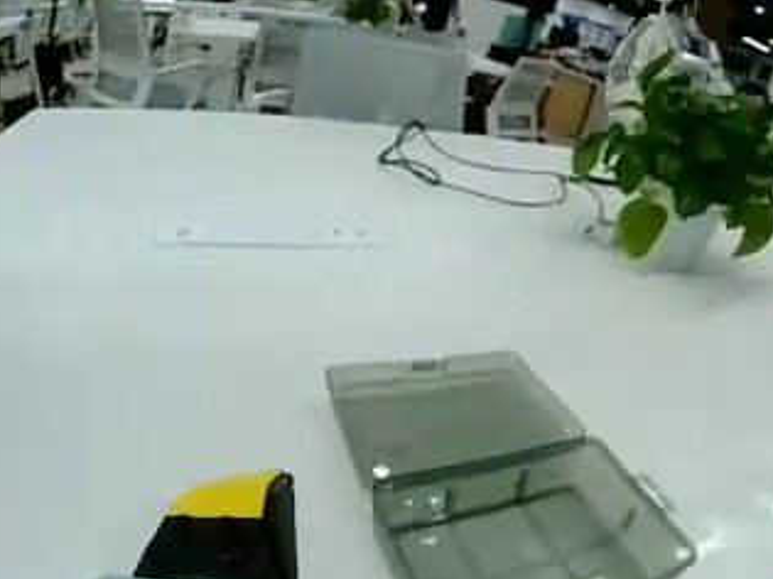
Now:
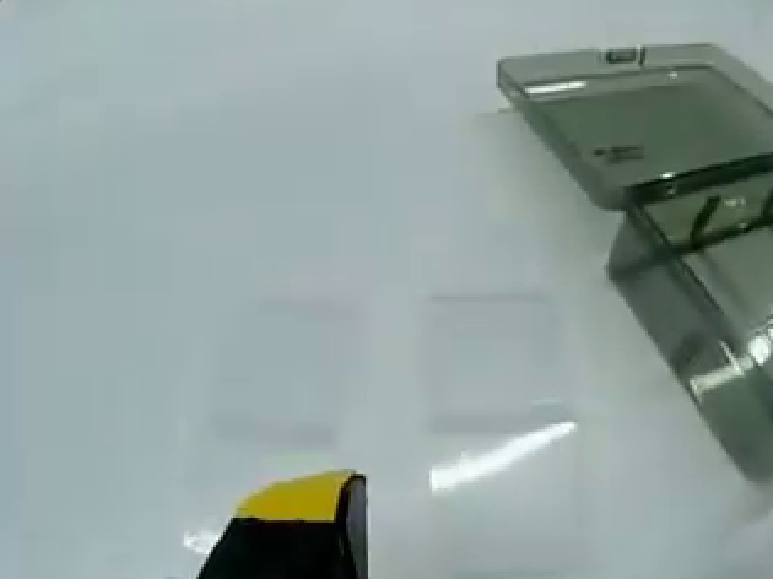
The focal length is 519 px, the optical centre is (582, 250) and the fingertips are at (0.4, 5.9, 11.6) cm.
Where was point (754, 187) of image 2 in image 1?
[495, 479]
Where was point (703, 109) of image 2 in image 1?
[486, 408]
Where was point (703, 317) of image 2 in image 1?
out of view
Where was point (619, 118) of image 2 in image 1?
[406, 418]
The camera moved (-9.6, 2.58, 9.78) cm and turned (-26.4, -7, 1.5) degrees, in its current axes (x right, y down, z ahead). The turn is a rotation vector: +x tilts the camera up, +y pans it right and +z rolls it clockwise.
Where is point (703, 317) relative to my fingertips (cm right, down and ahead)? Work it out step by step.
Match in image 1: out of view, so can't triangulate
Estimated depth: about 16.9 cm
Right of the camera = (x - centre x) * depth / focal length = (703 - 582) * 16.9 / 519 = 3.9 cm
Down from the camera = (y - centre y) * depth / focal length = (317 - 250) * 16.9 / 519 = 2.2 cm
Offset = (right, down, depth) - fingertips = (3.9, 2.2, 16.9) - (0.4, 5.9, 11.6) = (3.5, -3.7, 5.3) cm
Between the fingers? no
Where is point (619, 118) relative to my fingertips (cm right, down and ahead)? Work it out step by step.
Match in image 1: (406, 418)
Lens distortion: too large to triangulate
Estimated depth: about 25.6 cm
Right of the camera: about 1.9 cm
Down from the camera: about -6.7 cm
Offset = (right, down, depth) - fingertips = (1.9, -6.7, 25.6) - (0.4, 5.9, 11.6) = (1.5, -12.6, 14.0) cm
Between the fingers? no
